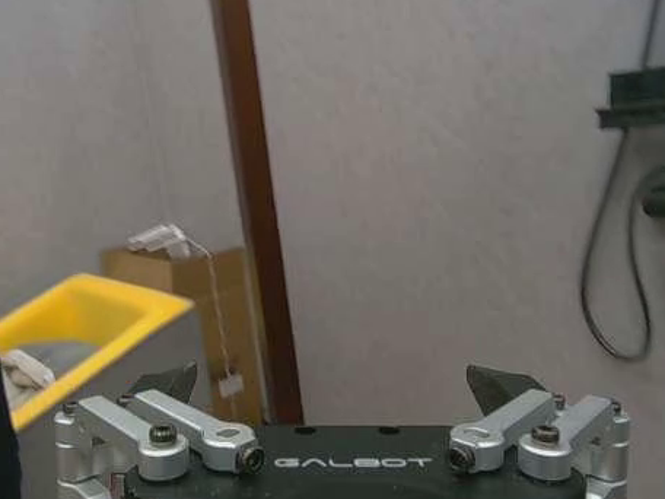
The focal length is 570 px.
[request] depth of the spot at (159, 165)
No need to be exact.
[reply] Estimated at 2.5 m.
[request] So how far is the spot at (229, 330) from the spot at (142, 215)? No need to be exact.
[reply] I'd say 0.7 m.
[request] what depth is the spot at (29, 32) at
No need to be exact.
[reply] 2.0 m or so.
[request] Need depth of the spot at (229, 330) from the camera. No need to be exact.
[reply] I'd say 2.1 m.
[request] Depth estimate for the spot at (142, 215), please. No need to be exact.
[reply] The spot at (142, 215) sits about 2.5 m away.
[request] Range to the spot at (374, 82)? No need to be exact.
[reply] Roughly 1.6 m from the viewpoint.
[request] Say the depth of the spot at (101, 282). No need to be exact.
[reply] That's 1.9 m.
